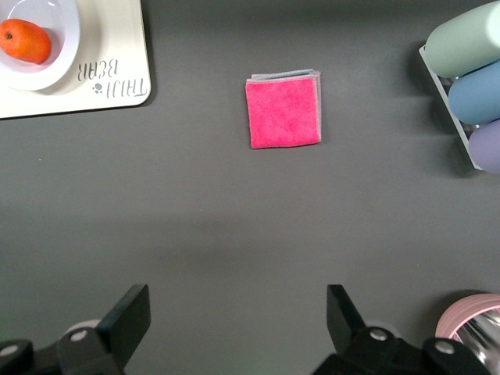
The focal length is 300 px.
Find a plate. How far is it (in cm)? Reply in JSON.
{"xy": [54, 54], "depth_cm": 55.8}
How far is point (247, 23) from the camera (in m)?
0.506
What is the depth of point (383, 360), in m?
0.092
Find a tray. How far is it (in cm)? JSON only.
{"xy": [93, 78], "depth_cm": 55.8}
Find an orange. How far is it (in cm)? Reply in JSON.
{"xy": [25, 41], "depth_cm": 50.8}
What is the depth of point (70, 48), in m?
0.549
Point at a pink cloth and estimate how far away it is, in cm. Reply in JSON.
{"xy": [283, 112], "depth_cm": 51.1}
